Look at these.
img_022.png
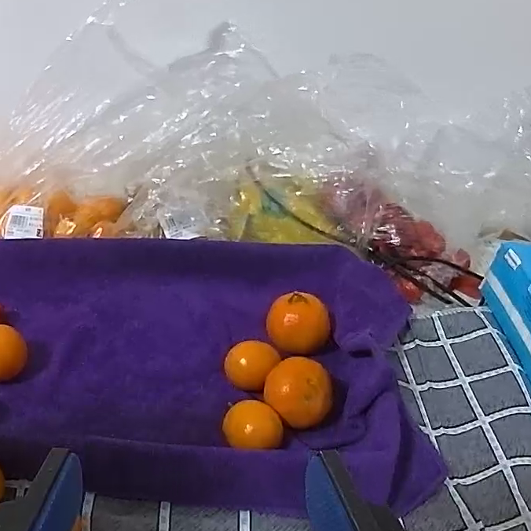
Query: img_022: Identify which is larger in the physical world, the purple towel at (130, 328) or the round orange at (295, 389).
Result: The purple towel.
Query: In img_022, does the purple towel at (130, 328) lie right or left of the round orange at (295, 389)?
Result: Left.
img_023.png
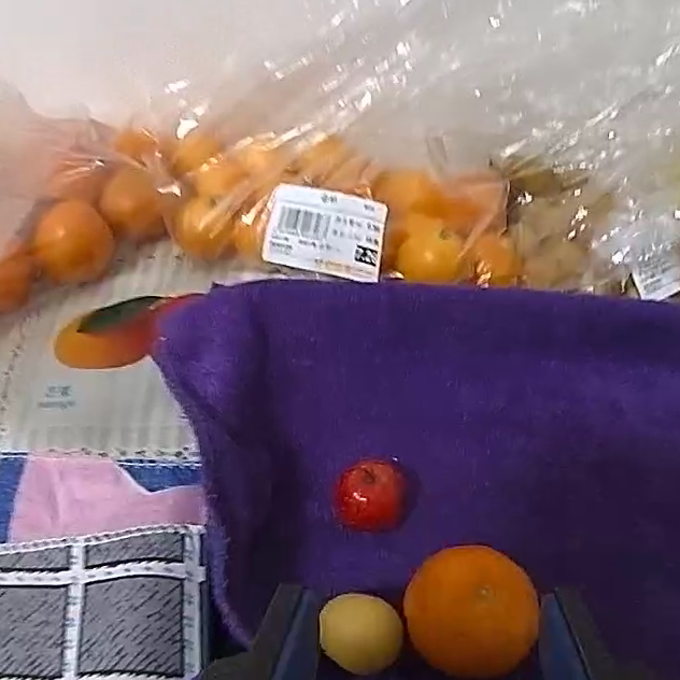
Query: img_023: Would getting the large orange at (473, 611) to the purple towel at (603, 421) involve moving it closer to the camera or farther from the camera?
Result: Farther.
